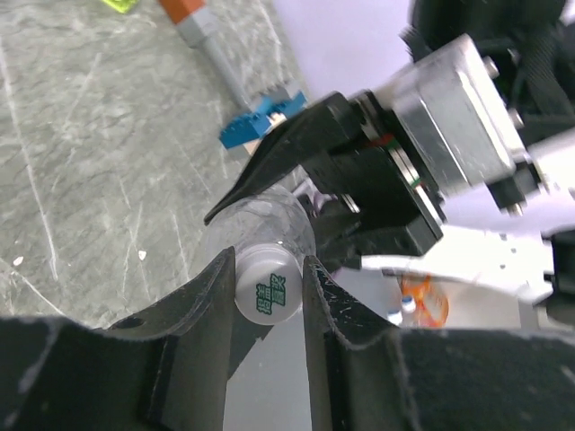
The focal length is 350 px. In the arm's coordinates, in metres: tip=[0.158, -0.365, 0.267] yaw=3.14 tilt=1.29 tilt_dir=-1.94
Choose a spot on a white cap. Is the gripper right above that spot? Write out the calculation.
White cap: at (268, 274)
Spot straight below the gripper: (54, 277)
Offset right in the image ≈ -0.027 m (as if seen from straight overhead; perspective puts the point's pixel right of the landing spot)
Offset up in the image ≈ -0.009 m
Image right, in the arm's axes = (cos(yaw), sin(yaw)) = (cos(3.14), sin(3.14)) = (-1.000, 0.002)
Image up, in the arm's axes = (-sin(yaw), cos(yaw)) = (-0.002, -1.000)
Move = offset right × image right + offset up × image up = -0.027 × (-1.000, 0.002) + (-0.009) × (-0.002, -1.000) = (0.027, 0.009) m
Goal = tip + move = (0.158, -0.365) + (0.027, 0.009) = (0.185, -0.356) m
Distance to move = √(0.027² + 0.009²) = 0.028 m
Lined up (within 0.02 m)? 0.028 ≥ 0.02, so no
